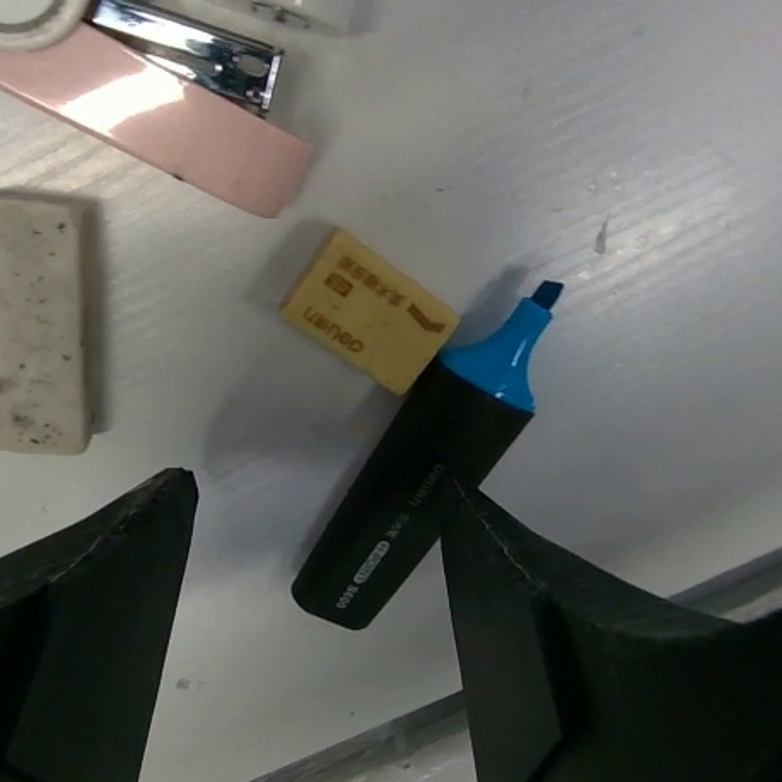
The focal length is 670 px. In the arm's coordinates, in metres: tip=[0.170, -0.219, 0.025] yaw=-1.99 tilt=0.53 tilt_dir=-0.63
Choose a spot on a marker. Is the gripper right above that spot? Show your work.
Marker: pixel (470, 402)
Where the gripper would land: (307, 459)
Gap right in the image ≈ 0.034 m
Gap up in the image ≈ 0.020 m
Image right, in the arm's axes = (cos(yaw), sin(yaw)) = (cos(-1.99), sin(-1.99)) = (-0.407, -0.913)
Image up, in the arm's axes = (-sin(yaw), cos(yaw)) = (0.913, -0.407)
Move = gap right · image right + gap up · image up = 0.034 · (-0.407, -0.913) + 0.020 · (0.913, -0.407) = (0.004, -0.039) m
New position = tip + move = (0.170, -0.219) + (0.004, -0.039) = (0.174, -0.258) m
Length of the move = √(0.004² + (-0.039)²) = 0.039 m
Lined up (within 0.02 m)? 0.039 ≥ 0.02, so no
